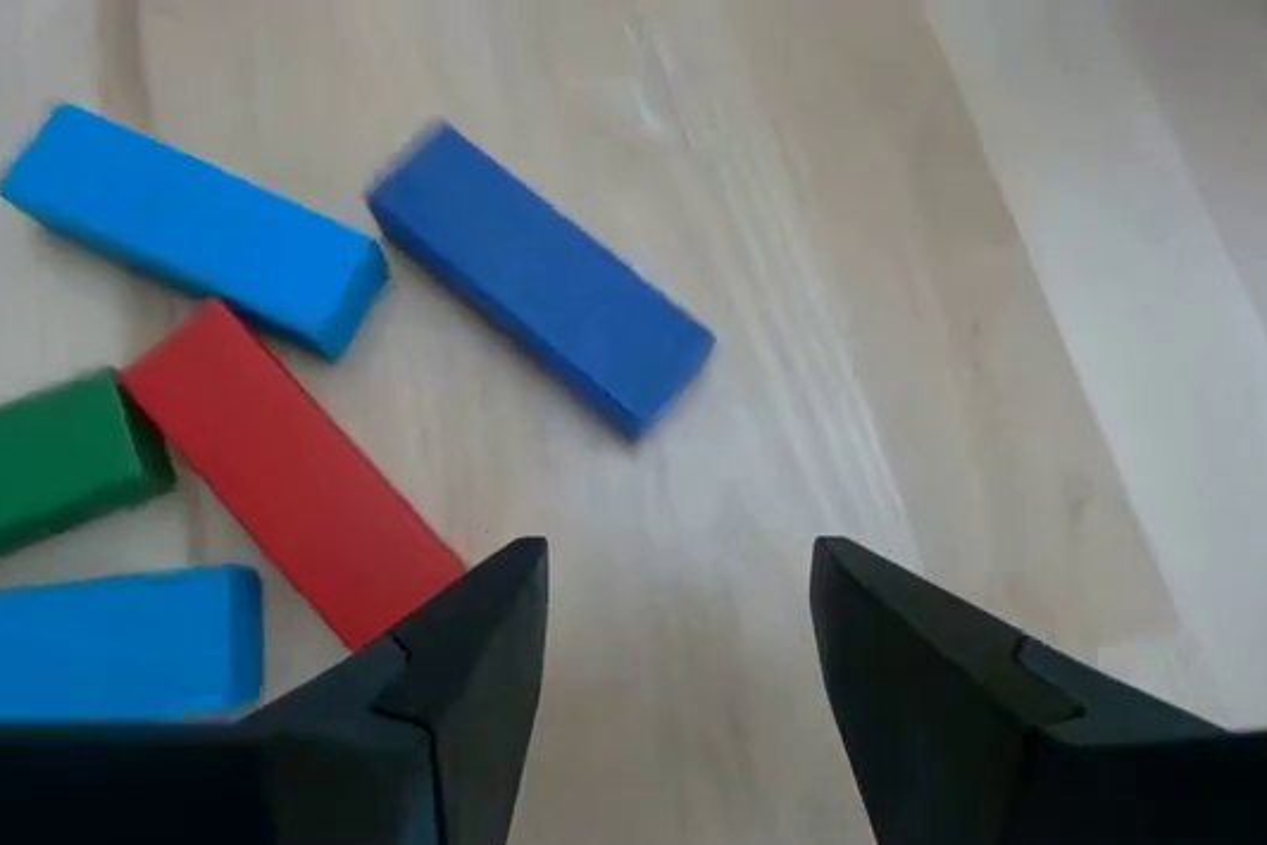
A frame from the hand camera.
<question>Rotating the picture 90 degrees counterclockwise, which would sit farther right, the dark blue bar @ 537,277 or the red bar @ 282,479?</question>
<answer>the red bar</answer>
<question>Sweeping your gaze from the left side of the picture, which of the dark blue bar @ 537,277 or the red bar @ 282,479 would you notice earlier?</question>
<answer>the red bar</answer>
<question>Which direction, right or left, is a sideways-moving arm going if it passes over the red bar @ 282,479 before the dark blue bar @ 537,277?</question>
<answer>right</answer>
